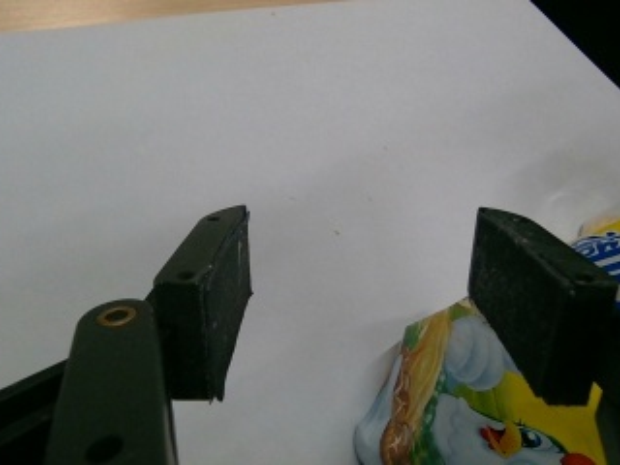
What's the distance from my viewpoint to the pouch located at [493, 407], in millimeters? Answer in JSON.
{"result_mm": 137}
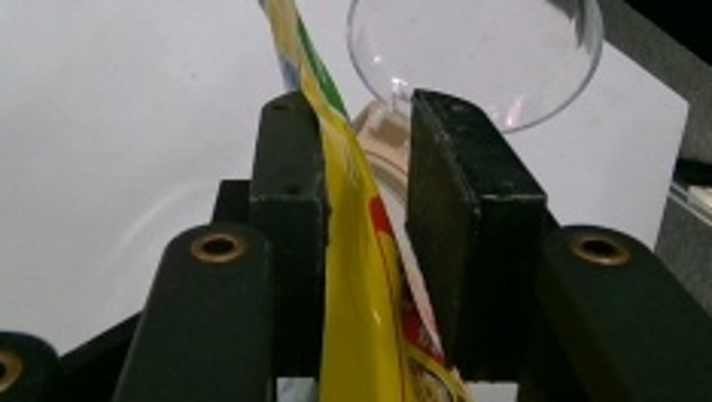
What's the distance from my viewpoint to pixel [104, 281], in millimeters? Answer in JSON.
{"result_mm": 282}
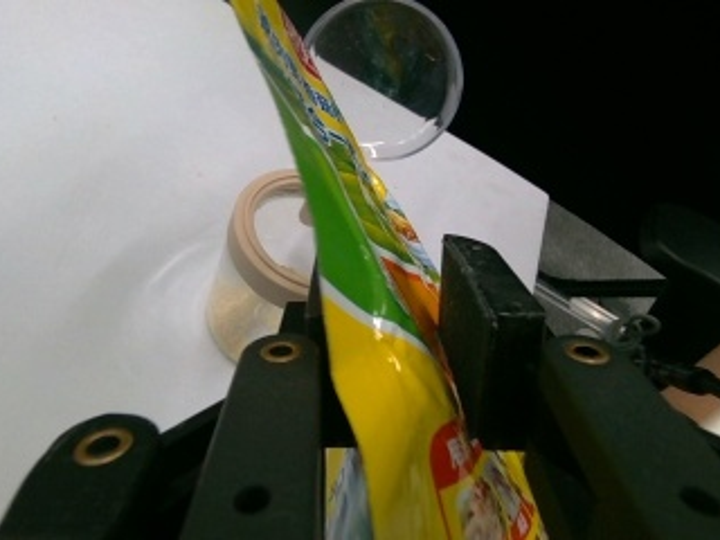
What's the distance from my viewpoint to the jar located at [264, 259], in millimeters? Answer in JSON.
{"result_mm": 218}
